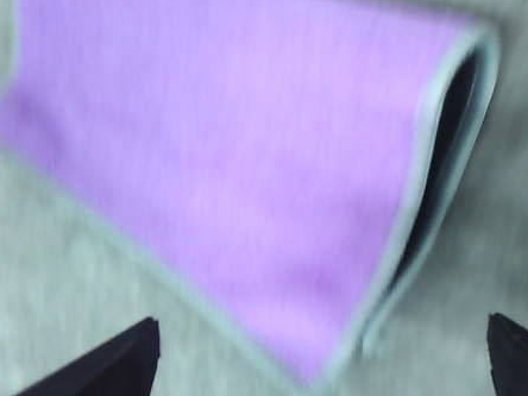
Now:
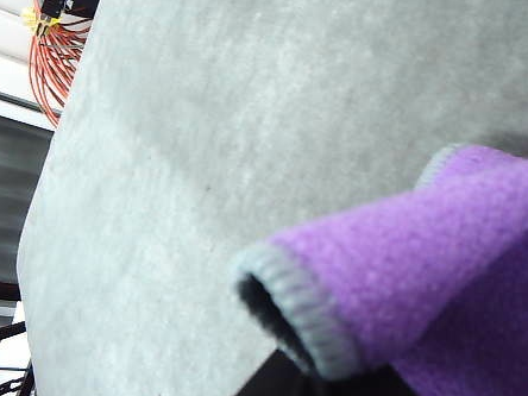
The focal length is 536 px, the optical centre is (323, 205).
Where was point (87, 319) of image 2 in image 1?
out of view
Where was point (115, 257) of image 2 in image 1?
out of view
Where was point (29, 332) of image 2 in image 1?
out of view
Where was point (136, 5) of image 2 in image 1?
out of view
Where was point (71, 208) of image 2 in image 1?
out of view
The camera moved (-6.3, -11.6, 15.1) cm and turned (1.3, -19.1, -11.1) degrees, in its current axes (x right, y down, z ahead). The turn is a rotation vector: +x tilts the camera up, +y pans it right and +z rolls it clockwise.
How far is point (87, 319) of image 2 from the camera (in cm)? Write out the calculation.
Match in image 1: out of view, so can't triangulate
Depth by eye ≈ 42.8 cm
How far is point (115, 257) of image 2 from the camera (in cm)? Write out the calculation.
Match in image 1: out of view, so can't triangulate
Depth by eye ≈ 40.9 cm
